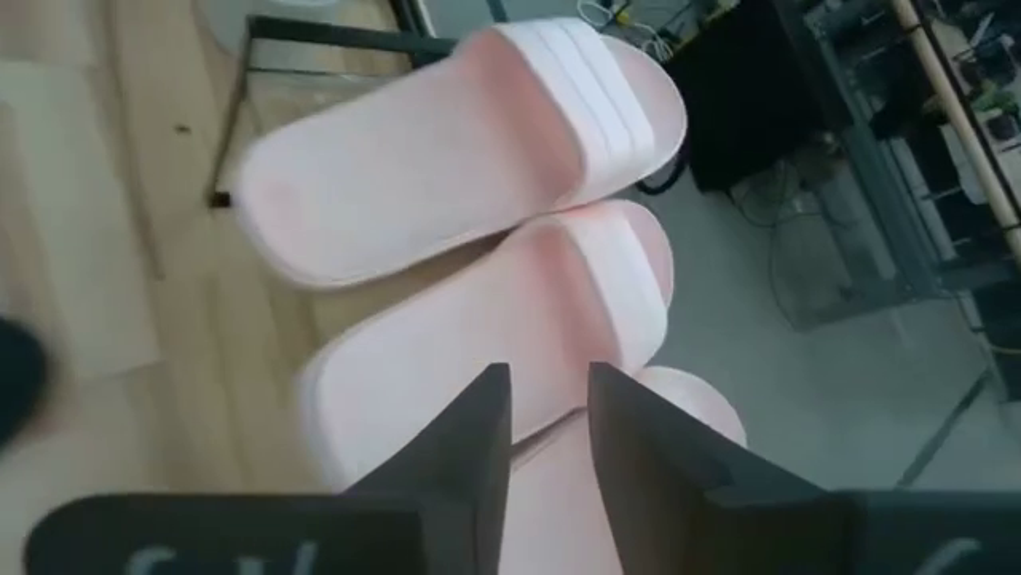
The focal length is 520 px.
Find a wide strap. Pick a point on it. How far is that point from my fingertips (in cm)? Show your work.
Where the fingertips would meet: at (555, 378), depth ≈ 10.9 cm
Wide strap: at (597, 226), depth ≈ 26.4 cm
Forward = object depth - fingertip depth = 26.4 - 10.9 = 15.5 cm
Right of the fingertips ≈ 3.7 cm
Down from the fingertips ≈ -5.1 cm
Total distance = √(forward² + right² + down²) = √(15.5² + 3.7² + (-5.1)²) = 16.7 cm
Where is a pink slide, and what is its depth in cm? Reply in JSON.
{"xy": [527, 126], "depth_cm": 27.8}
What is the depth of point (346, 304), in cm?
38.4
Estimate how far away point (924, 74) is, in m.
1.956
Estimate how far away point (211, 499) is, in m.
0.035
